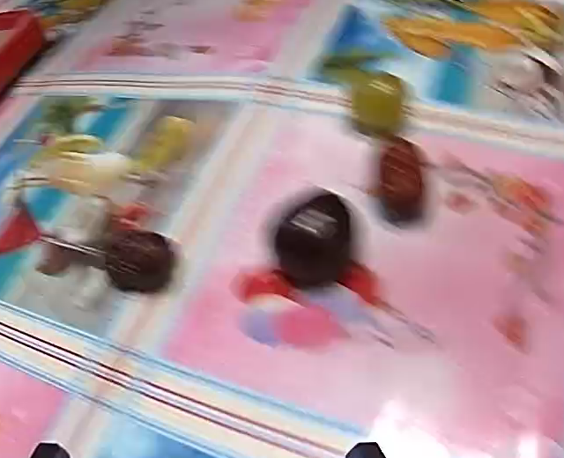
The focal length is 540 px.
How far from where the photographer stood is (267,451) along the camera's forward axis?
0.462ft

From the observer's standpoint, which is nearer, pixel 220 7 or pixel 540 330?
pixel 540 330

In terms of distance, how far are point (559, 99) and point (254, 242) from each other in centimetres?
15.3

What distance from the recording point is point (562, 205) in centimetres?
18.0

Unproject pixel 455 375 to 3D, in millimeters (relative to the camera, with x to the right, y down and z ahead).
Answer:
(51, 40, 147)

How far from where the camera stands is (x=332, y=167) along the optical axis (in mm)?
207

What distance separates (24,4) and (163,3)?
0.164 metres

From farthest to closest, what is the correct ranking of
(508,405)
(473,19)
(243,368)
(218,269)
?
(473,19)
(218,269)
(243,368)
(508,405)

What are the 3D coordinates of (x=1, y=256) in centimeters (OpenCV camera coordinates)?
(-11.8, 0.9, 20.7)

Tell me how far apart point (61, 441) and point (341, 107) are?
0.563ft

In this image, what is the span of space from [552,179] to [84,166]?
0.196 meters

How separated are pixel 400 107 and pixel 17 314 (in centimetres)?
16.6

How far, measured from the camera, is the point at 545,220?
0.580ft

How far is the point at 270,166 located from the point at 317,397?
0.317 feet

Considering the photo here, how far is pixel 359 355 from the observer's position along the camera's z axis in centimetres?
15.6

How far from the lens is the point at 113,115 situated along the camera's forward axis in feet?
0.835

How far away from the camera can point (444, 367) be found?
0.149 m

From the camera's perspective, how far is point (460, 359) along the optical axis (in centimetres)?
15.0

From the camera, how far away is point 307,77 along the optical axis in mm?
247

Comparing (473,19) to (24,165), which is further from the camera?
(473,19)

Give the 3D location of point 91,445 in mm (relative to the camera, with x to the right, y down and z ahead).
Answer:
(-58, 65, 148)

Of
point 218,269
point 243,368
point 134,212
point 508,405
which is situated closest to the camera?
point 508,405

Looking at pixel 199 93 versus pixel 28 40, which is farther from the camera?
pixel 28 40
